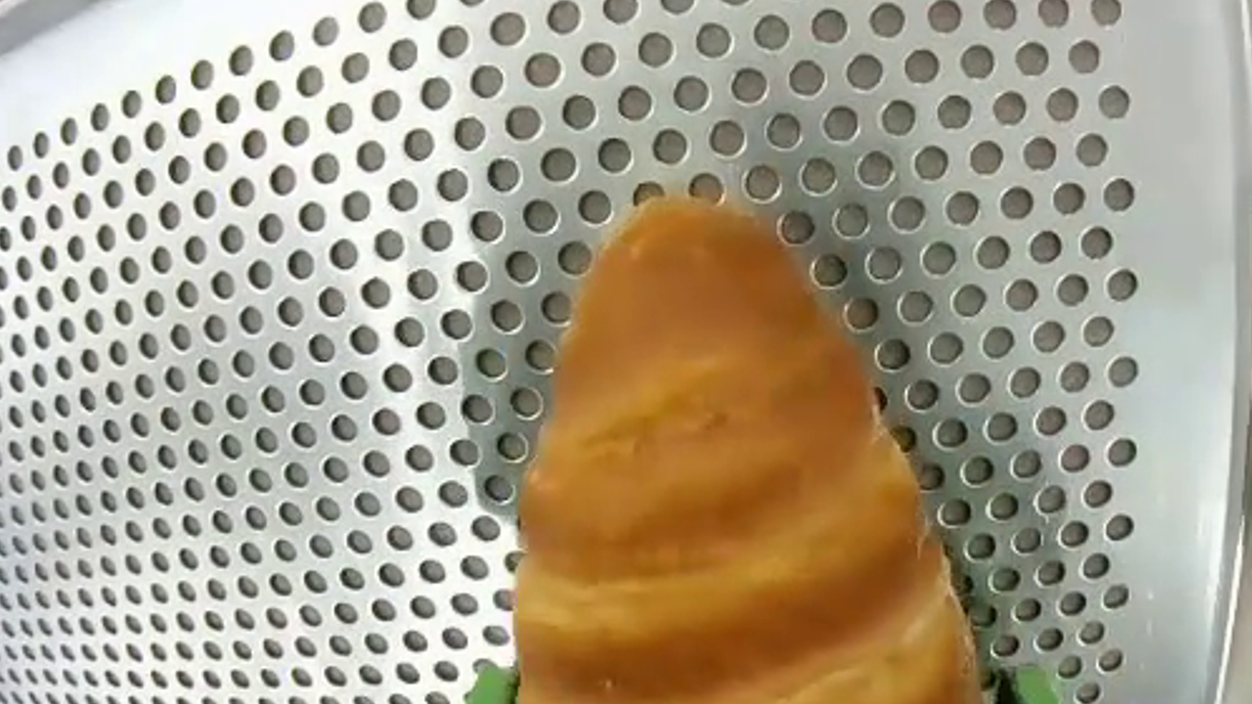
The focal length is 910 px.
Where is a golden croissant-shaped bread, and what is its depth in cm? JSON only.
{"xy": [750, 702], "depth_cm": 10.1}
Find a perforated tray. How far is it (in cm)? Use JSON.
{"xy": [287, 197], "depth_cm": 12.7}
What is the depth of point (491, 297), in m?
0.134
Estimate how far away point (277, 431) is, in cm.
14.2
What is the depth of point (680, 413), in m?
0.107
